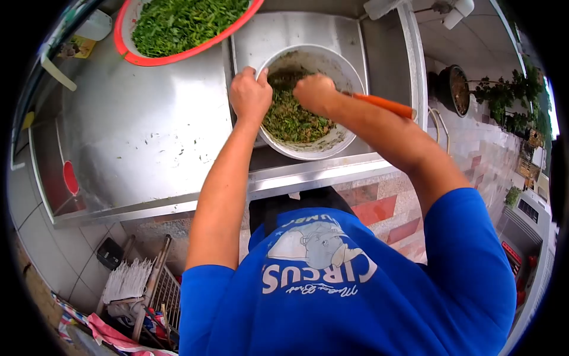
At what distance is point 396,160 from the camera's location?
0.821ft

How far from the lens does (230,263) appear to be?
0.246 meters

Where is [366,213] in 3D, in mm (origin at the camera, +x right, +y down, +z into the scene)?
(779, 313, 1642)

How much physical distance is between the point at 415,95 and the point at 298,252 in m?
0.649

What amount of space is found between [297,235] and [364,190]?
1.456 metres

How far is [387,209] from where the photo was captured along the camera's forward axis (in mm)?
1745

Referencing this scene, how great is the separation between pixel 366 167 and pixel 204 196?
0.476 metres

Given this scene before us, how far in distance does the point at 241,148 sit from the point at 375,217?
1.828 m

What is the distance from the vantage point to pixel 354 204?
1.613 metres

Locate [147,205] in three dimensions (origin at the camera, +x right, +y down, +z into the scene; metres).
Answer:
(-0.461, 0.081, 0.472)

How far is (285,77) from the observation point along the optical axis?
62.5 cm

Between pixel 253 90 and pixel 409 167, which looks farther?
pixel 253 90

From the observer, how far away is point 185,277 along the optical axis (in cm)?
21.5

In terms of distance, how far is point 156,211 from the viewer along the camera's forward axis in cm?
48.2

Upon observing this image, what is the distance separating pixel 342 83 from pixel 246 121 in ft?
1.100

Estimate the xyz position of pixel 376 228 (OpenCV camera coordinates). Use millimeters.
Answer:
(987, 519, 1793)

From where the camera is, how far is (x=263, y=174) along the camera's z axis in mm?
508

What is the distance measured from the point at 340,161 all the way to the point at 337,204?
0.508 ft

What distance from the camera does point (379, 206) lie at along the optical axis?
5.462 feet
